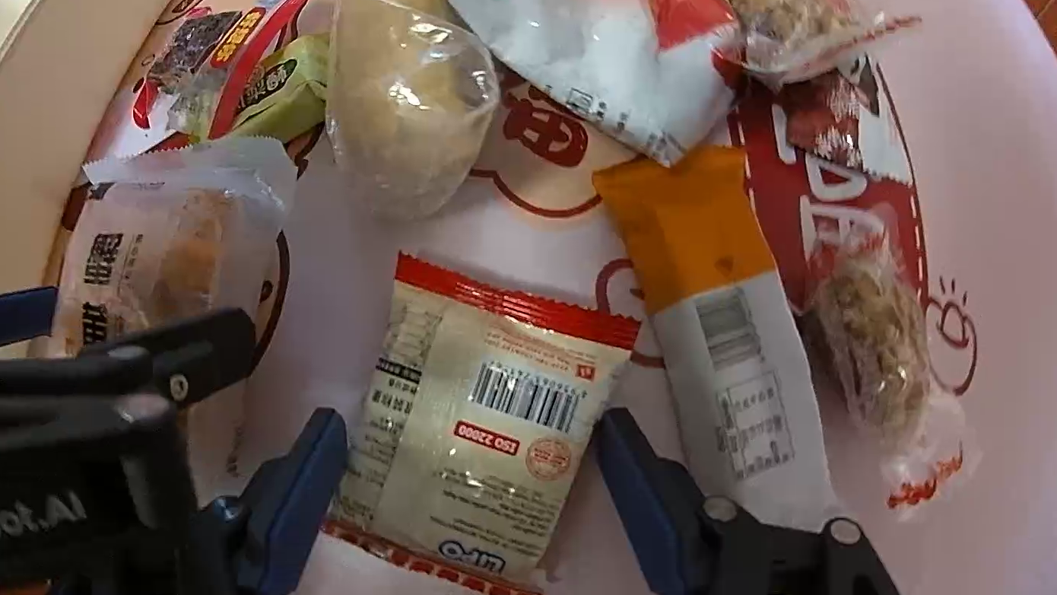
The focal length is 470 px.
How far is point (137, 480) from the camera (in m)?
0.055
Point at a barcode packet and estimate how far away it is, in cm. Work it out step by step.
Position in the image: (488, 392)
Edges: (367, 396), (581, 457)
Apparent size = sqrt((581 - 367)^2 + (457 - 396)^2) = 223 px
True size: about 5.6 cm
Depth = focal length * true size / apparent size = 470 * 5.6 / 223 = 11.8 cm
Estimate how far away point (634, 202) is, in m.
0.119
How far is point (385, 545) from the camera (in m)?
0.106
